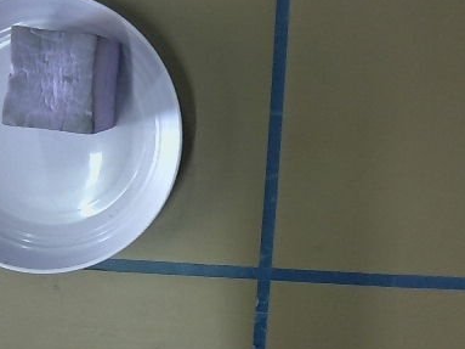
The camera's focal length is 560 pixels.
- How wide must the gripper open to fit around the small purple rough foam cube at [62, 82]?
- roughly 7.0 cm
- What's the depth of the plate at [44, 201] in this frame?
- I'd estimate 42.1 cm.
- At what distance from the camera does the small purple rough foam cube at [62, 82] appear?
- Estimated at 34.7 cm.
